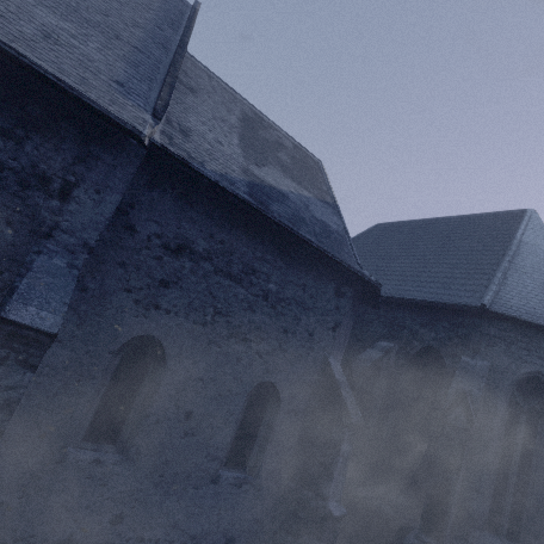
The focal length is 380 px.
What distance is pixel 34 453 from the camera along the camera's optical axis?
622 centimetres

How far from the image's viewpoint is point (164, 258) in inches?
284

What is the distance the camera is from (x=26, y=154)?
5732 millimetres

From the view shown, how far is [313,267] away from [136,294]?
13.4 ft

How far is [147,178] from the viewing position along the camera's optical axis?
701cm

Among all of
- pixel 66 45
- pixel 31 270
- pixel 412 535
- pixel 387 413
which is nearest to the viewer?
pixel 31 270

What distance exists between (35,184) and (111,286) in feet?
6.44

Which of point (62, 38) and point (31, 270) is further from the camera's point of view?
point (62, 38)

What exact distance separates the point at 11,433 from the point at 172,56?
797 cm

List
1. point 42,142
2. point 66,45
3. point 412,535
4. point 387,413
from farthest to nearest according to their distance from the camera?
point 387,413 → point 412,535 → point 66,45 → point 42,142

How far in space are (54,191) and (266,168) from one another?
517 cm

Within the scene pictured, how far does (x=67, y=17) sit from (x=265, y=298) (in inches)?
251

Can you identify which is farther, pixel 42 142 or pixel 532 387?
pixel 532 387

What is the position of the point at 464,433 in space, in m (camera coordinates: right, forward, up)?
(3.85, 7.54, -3.20)

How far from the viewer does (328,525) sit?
8051mm

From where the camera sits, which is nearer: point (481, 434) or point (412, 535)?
point (412, 535)

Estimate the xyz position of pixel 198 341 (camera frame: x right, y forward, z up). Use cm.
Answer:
(-142, 763, -135)

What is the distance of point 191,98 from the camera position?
9.20m

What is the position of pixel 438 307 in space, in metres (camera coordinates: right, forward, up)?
(4.51, 10.12, -0.93)

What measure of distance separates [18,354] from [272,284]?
4.91m

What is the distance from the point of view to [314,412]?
9.01 metres

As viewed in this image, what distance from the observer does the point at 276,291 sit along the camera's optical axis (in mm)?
8603

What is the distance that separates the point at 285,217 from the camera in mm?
8691
